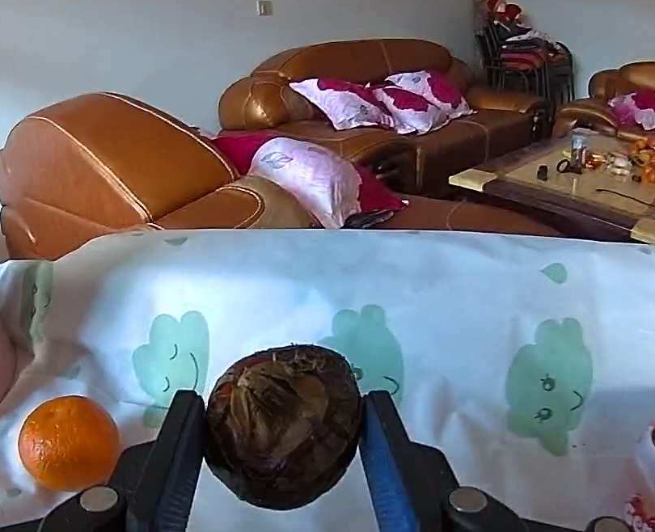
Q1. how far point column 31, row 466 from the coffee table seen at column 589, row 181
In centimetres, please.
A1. ~177.8 centimetres

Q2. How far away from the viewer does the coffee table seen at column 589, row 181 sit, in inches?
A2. ~61.3 inches

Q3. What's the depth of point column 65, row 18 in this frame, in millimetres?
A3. ~1789 millimetres

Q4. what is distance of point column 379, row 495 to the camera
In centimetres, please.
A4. ~9.2 centimetres

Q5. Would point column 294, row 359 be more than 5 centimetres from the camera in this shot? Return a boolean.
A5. true

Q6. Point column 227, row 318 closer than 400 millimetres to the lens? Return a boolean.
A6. true

